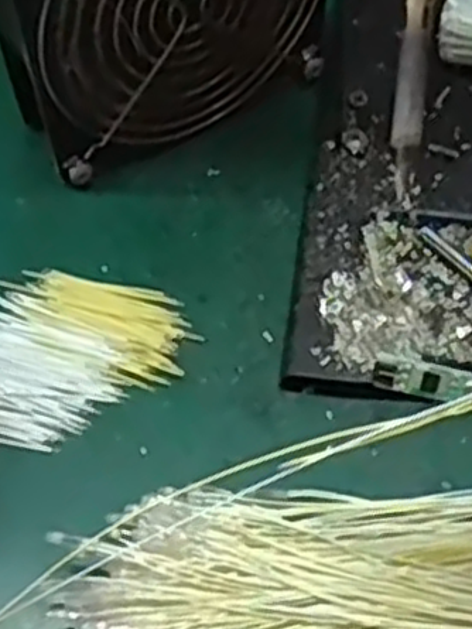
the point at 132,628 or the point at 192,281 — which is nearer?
the point at 132,628

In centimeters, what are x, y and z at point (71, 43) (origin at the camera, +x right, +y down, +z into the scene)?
(-5.5, -9.0, 31.4)

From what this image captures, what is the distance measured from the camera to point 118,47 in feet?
1.069

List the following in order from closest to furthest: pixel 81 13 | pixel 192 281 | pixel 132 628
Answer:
pixel 132 628 → pixel 81 13 → pixel 192 281

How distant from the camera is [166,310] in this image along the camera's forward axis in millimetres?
336

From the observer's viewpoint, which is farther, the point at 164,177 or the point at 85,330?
the point at 164,177

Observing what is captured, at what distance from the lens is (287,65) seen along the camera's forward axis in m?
0.386

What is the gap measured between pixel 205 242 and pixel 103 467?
9.5cm

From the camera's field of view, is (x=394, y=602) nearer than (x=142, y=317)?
Yes

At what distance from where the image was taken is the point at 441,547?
0.283 m

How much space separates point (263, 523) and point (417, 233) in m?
0.124

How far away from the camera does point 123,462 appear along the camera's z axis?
30.9 centimetres

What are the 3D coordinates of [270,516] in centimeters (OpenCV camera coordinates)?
(1.0, 6.1, 28.5)

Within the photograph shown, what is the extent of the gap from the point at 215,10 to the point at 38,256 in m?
0.110

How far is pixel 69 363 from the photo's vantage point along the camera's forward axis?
1.069 ft

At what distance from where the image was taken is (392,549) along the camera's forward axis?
0.282m

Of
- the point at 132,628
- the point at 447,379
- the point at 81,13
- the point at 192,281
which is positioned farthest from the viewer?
the point at 192,281

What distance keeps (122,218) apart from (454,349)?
0.439ft

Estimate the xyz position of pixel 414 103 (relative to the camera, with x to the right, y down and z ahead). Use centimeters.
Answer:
(4.9, -5.7, 25.9)

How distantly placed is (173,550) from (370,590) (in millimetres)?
59

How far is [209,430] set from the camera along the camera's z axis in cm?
31.6

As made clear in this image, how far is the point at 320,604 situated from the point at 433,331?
0.342ft

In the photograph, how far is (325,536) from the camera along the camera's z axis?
28.2 centimetres
